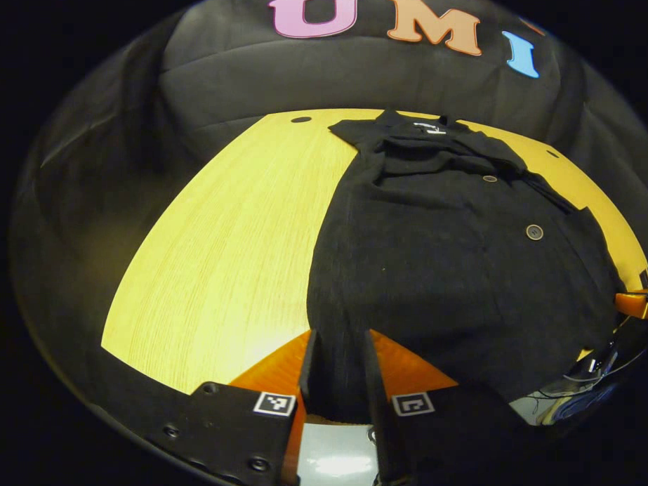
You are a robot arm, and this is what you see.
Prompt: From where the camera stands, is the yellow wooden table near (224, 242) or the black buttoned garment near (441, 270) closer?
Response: The black buttoned garment.

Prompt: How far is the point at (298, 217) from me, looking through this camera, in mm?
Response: 216 millimeters.

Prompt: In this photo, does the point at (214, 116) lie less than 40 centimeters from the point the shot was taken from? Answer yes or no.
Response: No.

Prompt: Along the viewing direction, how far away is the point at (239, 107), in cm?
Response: 57.5 centimeters.

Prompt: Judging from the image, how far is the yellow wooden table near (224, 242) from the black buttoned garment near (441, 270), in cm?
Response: 19.3 centimeters.

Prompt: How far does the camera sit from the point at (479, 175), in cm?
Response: 23.7 centimeters.

